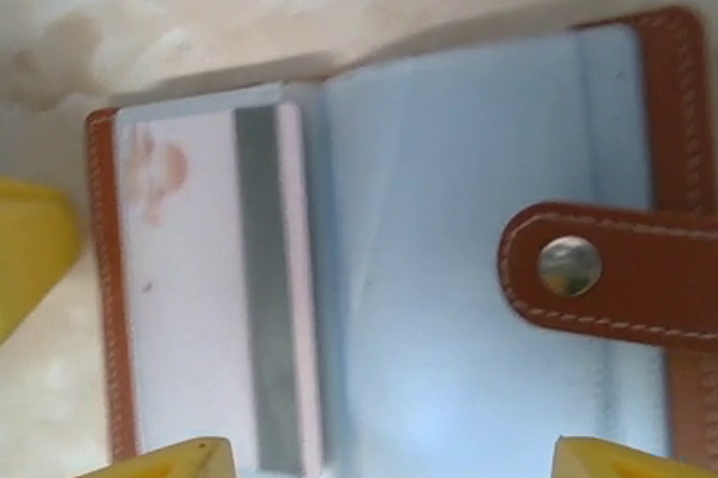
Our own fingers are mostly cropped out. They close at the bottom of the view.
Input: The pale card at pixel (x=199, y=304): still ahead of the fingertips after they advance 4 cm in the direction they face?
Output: Yes.
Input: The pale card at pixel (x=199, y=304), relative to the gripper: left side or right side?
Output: Left, judging by the image.
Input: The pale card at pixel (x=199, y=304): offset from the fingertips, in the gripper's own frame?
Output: Go 4.7 cm left, 2.7 cm down and 7.9 cm forward.
